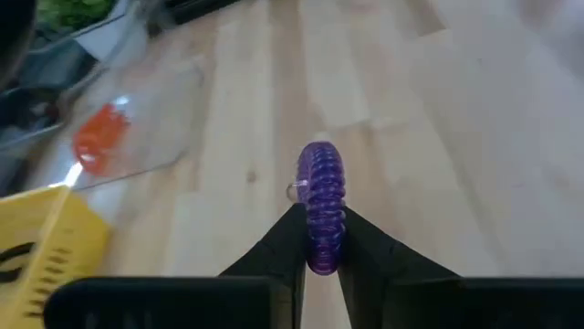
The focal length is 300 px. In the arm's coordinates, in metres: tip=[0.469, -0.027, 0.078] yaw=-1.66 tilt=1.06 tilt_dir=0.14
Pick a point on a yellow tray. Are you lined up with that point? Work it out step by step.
Yellow tray: at (41, 247)
Spot straight below the gripper: (321, 219)
Offset right in the picture ≈ -0.201 m
Offset up in the picture ≈ 0.026 m (measured parallel to the ground, though from here the point appears below the landing spot)
Picture right, in the arm's axes = (cos(yaw), sin(yaw)) = (cos(-1.66), sin(-1.66)) = (-0.089, -0.996)
Picture up, in the arm's axes = (-sin(yaw), cos(yaw)) = (0.996, -0.089)
Move = offset right · picture right + offset up · picture up = -0.201 · (-0.089, -0.996) + 0.026 · (0.996, -0.089) = (0.044, 0.198) m
New position = tip + move = (0.469, -0.027) + (0.044, 0.198) = (0.513, 0.171) m
Length of the move = √(0.044² + 0.198²) = 0.203 m
Lined up (within 0.02 m)? 0.203 ≥ 0.02, so no
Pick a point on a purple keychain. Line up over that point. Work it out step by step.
Purple keychain: at (320, 206)
Spot straight below the gripper: (321, 219)
Offset right in the picture ≈ 0.007 m
Offset up in the picture ≈ -0.008 m (measured parallel to the ground, though from here the point appears above the landing spot)
Picture right, in the arm's axes = (cos(yaw), sin(yaw)) = (cos(-1.66), sin(-1.66)) = (-0.089, -0.996)
Picture up, in the arm's axes = (-sin(yaw), cos(yaw)) = (0.996, -0.089)
Move = offset right · picture right + offset up · picture up = 0.007 · (-0.089, -0.996) + (-0.008) · (0.996, -0.089) = (-0.009, -0.006) m
New position = tip + move = (0.469, -0.027) + (-0.009, -0.006) = (0.460, -0.033) m
Length of the move = √((-0.009)² + (-0.006)²) = 0.011 m
Lined up before the move (within 0.02 m)? 0.011 < 0.02, so yes
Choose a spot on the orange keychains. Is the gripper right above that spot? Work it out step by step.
Orange keychains: at (99, 145)
Spot straight below the gripper: (321, 219)
Offset right in the picture ≈ -0.263 m
Offset up in the picture ≈ 0.164 m
Picture right, in the arm's axes = (cos(yaw), sin(yaw)) = (cos(-1.66), sin(-1.66)) = (-0.089, -0.996)
Picture up, in the arm's axes = (-sin(yaw), cos(yaw)) = (0.996, -0.089)
Move = offset right · picture right + offset up · picture up = -0.263 · (-0.089, -0.996) + 0.164 · (0.996, -0.089) = (0.187, 0.247) m
New position = tip + move = (0.469, -0.027) + (0.187, 0.247) = (0.656, 0.220) m
Length of the move = √(0.187² + 0.247²) = 0.310 m
Lined up (within 0.02 m)? 0.310 ≥ 0.02, so no
